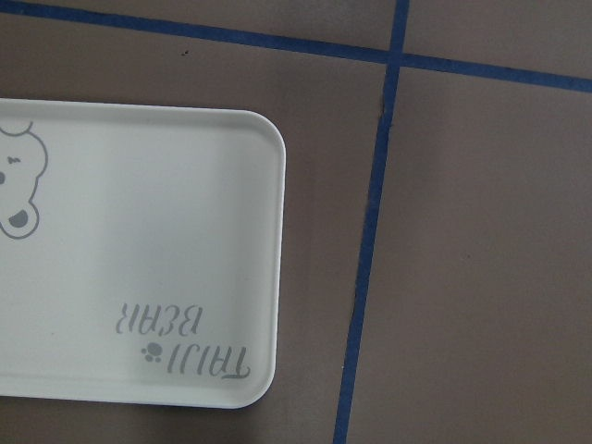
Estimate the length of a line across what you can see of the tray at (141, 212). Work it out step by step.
Real size ≈ 22.8 cm
Edges: (129, 402), (144, 106)
Size in the image = √((144 − 129)² + (402 − 106)²) = 296 px
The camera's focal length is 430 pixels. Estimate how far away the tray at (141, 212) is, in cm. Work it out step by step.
Distance from the camera = focal length × real size ÷ size in the image = 430 × 22.8 ÷ 296 = 33.1 cm
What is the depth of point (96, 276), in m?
0.332
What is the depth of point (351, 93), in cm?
33.0
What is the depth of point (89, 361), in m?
0.332
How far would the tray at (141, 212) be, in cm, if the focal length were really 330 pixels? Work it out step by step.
Distance from the camera = focal length × real size ÷ size in the image = 330 × 22.8 ÷ 296 = 25.4 cm
